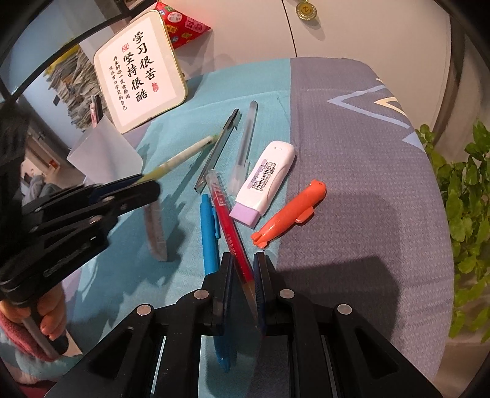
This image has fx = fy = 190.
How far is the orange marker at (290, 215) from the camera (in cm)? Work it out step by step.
True size ≈ 1.5 cm
Edges: (283, 207), (297, 223)
Size in pixels = √((297 - 283)² + (223 - 207)²) = 21 px
Depth = focal length · true size / size in pixels = 190 · 1.5 / 21 = 13.6 cm
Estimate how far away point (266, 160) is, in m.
0.15
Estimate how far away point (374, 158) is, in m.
0.14
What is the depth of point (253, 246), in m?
0.14
